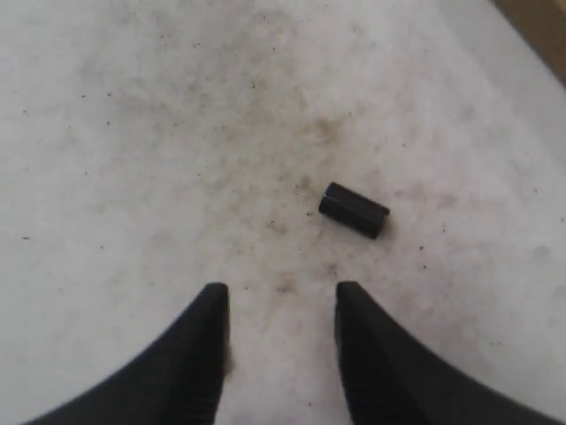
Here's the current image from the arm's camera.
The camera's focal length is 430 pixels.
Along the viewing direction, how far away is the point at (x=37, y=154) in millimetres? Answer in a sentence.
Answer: The photo places the point at (x=37, y=154) at a depth of 248 mm.
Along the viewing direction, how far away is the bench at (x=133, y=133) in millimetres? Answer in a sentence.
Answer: The photo places the bench at (x=133, y=133) at a depth of 245 mm.
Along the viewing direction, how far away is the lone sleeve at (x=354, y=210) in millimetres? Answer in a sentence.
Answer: The photo places the lone sleeve at (x=354, y=210) at a depth of 211 mm.
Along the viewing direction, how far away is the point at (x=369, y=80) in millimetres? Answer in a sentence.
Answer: The photo places the point at (x=369, y=80) at a depth of 238 mm.
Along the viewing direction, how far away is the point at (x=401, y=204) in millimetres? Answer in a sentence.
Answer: The photo places the point at (x=401, y=204) at a depth of 223 mm.
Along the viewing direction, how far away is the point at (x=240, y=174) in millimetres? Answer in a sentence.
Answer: The photo places the point at (x=240, y=174) at a depth of 234 mm.
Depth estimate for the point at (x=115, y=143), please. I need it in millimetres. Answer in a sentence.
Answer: Relative to the camera, the point at (x=115, y=143) sits at a depth of 244 mm.
